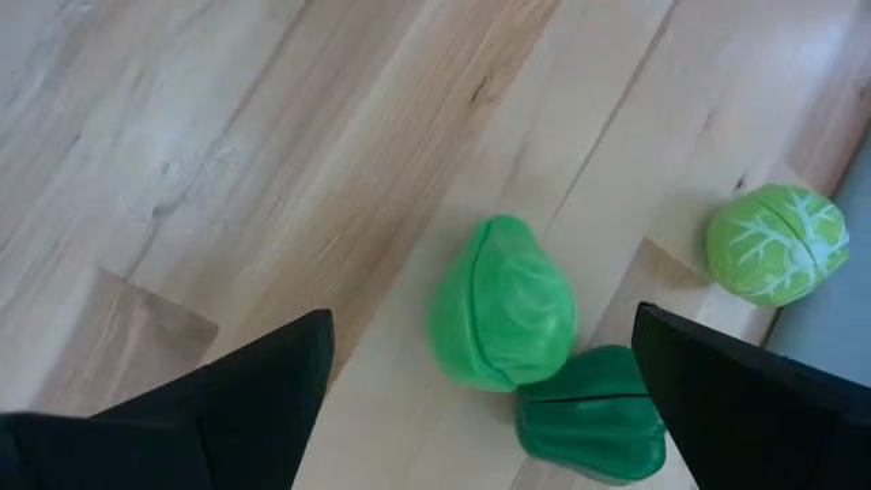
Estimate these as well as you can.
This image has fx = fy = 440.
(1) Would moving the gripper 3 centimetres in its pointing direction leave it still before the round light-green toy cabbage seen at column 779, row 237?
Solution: yes
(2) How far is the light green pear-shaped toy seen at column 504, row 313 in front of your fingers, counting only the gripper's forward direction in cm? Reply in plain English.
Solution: The light green pear-shaped toy seen at column 504, row 313: 2.1 centimetres.
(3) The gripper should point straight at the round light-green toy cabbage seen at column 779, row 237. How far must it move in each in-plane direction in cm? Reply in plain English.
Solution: Just 12.1 centimetres right and 0.2 centimetres up.
